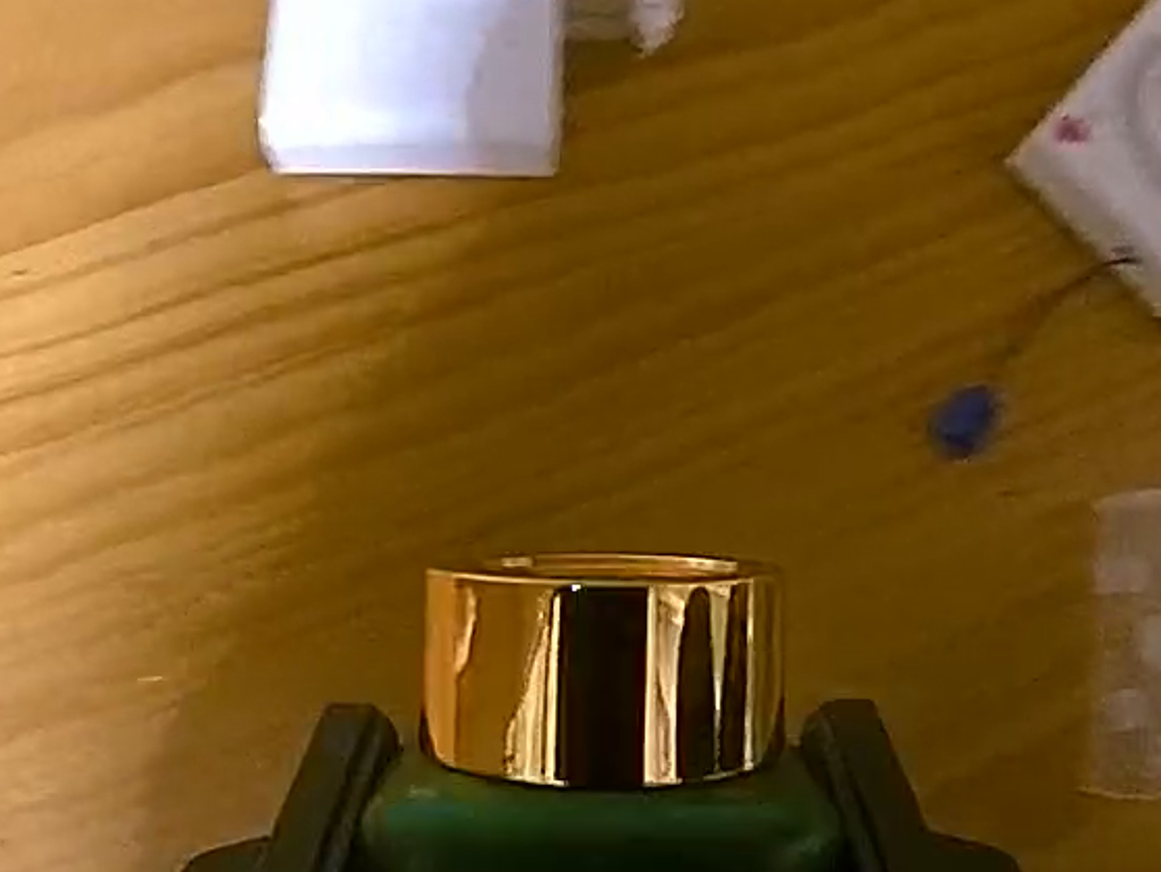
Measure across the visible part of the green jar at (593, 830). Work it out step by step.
True size ≈ 3.5 cm
Opposite edges: (360, 830), (839, 830)
Size in pixels = 839 − 360 = 479 px
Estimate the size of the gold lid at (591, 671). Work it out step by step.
True size ≈ 2.8 cm
Opposite edges: (425, 671), (781, 671)
Size in pixels = 781 − 425 = 356 px
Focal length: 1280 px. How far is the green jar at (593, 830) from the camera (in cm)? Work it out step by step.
Depth = focal length × true size / size in pixels = 1280 × 3.5 / 479 = 9.4 cm
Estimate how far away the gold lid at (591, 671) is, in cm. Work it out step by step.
Depth = focal length × true size / size in pixels = 1280 × 2.8 / 356 = 10.1 cm
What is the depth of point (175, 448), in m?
0.242
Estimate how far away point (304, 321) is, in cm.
24.8
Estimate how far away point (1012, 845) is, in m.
0.240
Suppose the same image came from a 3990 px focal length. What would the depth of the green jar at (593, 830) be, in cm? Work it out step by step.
Depth = focal length × true size / size in pixels = 3990 × 3.5 / 479 = 29.2 cm
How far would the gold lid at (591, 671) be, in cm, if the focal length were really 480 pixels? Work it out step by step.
Depth = focal length × true size / size in pixels = 480 × 2.8 / 356 = 3.8 cm
